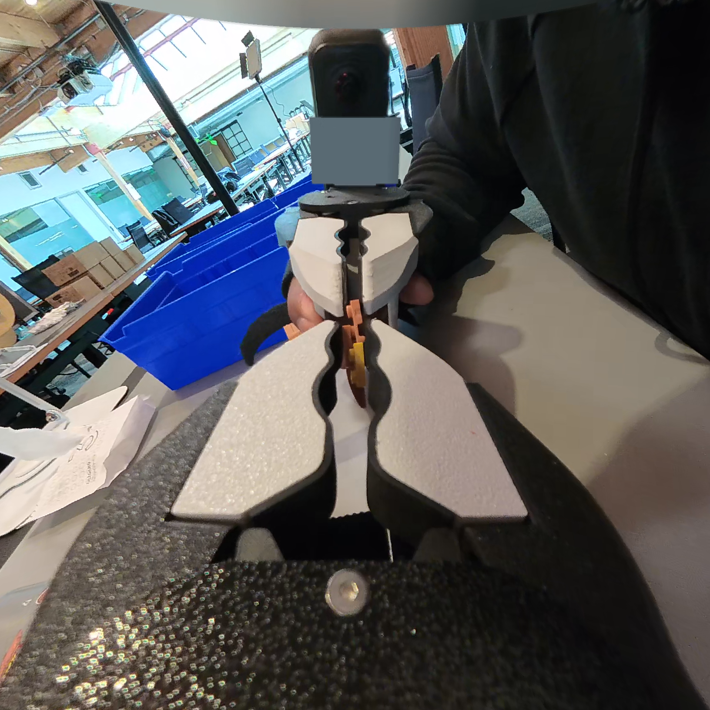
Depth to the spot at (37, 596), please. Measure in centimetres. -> 21.1 cm.
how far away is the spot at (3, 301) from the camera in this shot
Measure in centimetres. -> 51.1 cm.
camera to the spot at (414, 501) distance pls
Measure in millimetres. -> 66 mm.
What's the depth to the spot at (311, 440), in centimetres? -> 7.7 cm.
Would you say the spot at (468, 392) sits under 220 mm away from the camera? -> Yes.
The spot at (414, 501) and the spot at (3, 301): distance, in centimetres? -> 69.8 cm.
